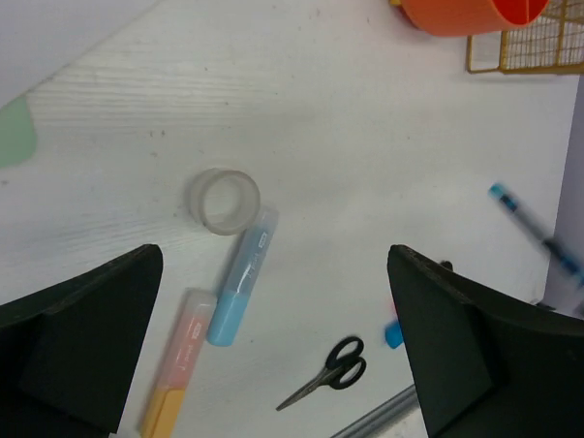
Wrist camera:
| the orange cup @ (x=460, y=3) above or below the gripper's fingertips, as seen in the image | above |
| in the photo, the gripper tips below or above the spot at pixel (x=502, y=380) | above |
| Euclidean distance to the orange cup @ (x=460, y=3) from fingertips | 28.1 centimetres |
